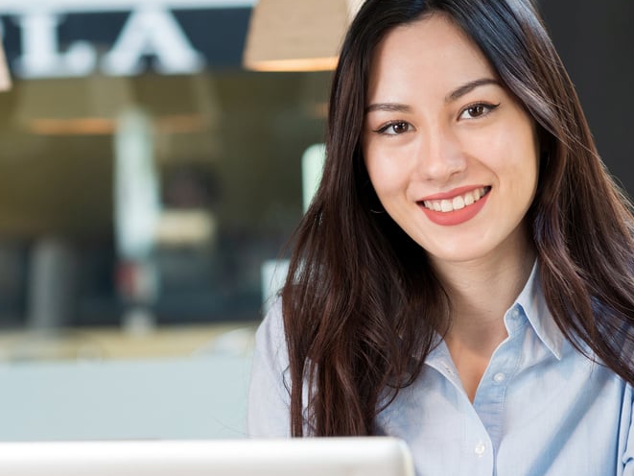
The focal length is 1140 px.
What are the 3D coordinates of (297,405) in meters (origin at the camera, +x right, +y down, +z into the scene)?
(-0.03, 0.23, 1.56)

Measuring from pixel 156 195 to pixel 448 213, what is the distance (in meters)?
7.13

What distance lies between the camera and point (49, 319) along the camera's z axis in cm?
841

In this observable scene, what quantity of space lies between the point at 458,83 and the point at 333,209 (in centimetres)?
27

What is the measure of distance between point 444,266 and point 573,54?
1365 mm

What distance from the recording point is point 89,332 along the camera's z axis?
8.31m

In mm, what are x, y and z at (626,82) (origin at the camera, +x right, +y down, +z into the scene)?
(761, -383, 2785)

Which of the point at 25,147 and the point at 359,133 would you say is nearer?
the point at 359,133

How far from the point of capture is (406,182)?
4.87 ft

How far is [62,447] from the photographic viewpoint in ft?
2.94

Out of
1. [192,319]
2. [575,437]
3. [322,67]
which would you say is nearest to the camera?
[575,437]

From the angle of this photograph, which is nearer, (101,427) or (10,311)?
(101,427)

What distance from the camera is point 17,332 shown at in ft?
27.2

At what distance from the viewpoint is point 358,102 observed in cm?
151

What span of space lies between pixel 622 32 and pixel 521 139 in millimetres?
1455

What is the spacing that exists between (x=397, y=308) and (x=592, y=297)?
0.90ft

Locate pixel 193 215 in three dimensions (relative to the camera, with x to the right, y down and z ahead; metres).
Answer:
(-0.91, -0.17, 8.49)

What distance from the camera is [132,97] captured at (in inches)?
337

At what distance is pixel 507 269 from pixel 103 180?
7272 mm

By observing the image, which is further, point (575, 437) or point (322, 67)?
point (322, 67)

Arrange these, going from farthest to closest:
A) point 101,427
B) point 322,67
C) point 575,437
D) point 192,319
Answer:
point 192,319 → point 101,427 → point 322,67 → point 575,437

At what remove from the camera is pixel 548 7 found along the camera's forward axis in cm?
282

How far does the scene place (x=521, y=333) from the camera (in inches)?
59.8
